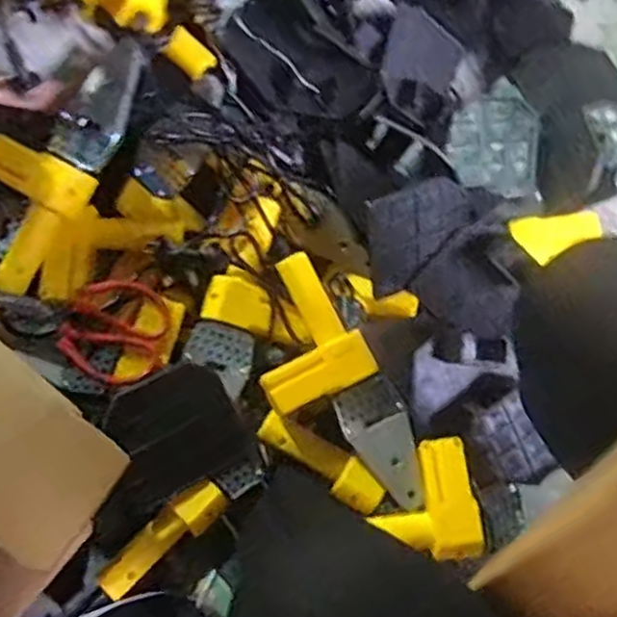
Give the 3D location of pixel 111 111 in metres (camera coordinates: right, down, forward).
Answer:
(-0.198, -0.198, 0.726)

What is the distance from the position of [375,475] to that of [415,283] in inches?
8.88

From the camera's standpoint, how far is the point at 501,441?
2.364 ft

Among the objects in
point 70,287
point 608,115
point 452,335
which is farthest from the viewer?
point 608,115

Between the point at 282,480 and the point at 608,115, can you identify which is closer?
the point at 282,480

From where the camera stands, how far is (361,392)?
2.380 feet

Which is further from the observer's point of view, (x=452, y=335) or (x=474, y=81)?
(x=474, y=81)

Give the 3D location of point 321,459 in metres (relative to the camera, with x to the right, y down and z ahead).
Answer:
(0.014, 0.160, 0.746)

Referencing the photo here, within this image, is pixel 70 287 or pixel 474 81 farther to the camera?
pixel 474 81

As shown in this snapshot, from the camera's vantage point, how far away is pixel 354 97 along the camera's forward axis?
828 millimetres

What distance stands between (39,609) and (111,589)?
0.067m

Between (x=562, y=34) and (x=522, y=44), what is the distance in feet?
0.230

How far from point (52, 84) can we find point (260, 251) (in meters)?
0.278

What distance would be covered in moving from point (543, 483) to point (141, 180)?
54.5cm

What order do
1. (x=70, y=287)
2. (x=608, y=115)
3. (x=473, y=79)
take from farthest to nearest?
(x=473, y=79)
(x=608, y=115)
(x=70, y=287)

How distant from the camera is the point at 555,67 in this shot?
95.4 centimetres

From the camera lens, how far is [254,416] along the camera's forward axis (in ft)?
2.443

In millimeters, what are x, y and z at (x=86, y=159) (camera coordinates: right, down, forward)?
(-222, -148, 719)

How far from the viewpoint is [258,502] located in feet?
2.399

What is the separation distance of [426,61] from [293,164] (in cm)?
28.7

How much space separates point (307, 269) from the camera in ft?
2.393

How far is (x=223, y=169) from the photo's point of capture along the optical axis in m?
0.791

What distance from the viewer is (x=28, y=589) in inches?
24.23
